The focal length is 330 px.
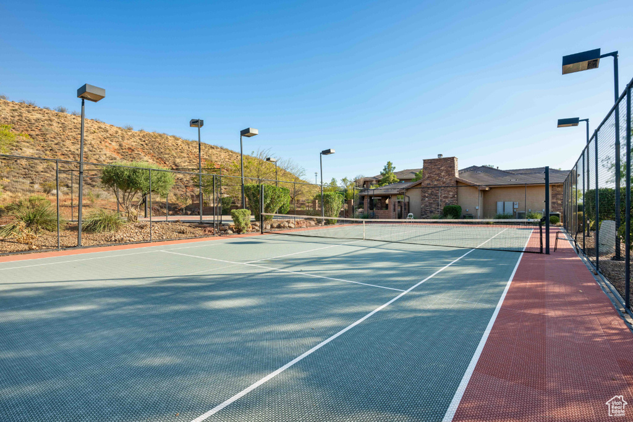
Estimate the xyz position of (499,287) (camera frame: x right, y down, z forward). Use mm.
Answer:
(3389, 1417, 6016)

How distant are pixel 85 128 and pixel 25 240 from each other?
4377 cm

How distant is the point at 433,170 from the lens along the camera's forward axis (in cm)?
3072

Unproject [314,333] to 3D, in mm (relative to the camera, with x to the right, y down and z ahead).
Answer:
(-18, 1439, 3824)

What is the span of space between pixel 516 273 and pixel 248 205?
55.6 feet

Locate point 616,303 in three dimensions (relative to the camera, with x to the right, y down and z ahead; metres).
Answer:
(4.56, 1.40, 4.95)

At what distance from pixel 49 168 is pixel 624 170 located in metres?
42.9

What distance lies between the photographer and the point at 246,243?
42.9 ft

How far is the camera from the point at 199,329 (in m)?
3.98

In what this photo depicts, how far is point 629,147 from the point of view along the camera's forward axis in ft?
13.9

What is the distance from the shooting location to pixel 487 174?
32812 millimetres

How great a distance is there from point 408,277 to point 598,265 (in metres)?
4.32

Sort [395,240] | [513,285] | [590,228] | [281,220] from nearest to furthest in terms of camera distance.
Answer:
[513,285]
[590,228]
[395,240]
[281,220]

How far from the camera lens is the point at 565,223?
747 inches

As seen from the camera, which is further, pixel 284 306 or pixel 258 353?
pixel 284 306

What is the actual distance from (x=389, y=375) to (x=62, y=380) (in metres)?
2.81

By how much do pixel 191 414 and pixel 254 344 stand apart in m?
1.24

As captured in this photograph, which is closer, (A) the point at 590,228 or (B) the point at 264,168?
(A) the point at 590,228

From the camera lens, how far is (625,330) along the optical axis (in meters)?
3.89

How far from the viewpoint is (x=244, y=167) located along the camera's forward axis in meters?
30.5

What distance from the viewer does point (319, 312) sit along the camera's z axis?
4570 mm

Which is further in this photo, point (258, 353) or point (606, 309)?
point (606, 309)

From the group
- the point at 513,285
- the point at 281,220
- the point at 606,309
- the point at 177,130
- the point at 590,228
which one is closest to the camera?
the point at 606,309
